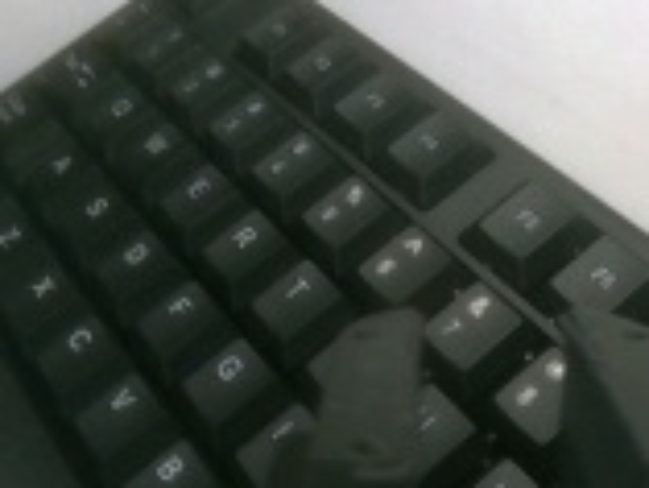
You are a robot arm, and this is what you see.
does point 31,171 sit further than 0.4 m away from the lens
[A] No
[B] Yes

[A] No

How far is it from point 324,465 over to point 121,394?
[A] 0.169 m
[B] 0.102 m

[B] 0.102 m

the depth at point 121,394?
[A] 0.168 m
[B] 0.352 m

[A] 0.168 m

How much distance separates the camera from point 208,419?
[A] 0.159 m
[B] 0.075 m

[A] 0.159 m

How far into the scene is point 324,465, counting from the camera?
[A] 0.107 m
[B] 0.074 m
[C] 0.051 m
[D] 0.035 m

[B] 0.074 m

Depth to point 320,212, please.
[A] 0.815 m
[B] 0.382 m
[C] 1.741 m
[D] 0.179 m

[D] 0.179 m

